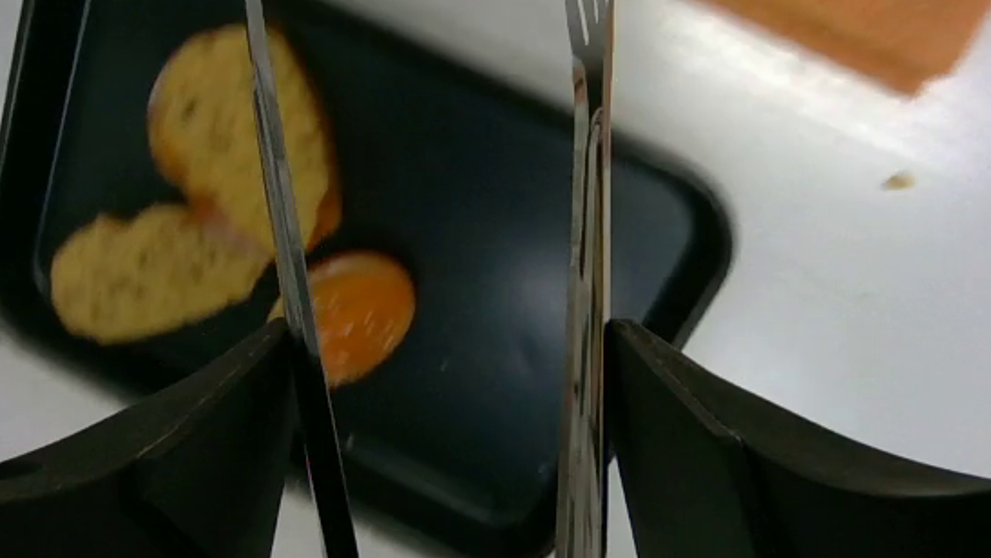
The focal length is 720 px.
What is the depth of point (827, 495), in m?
0.061
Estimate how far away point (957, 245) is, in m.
0.301
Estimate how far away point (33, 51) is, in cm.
34.1
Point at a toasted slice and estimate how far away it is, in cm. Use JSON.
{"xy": [138, 278], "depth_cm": 34.3}
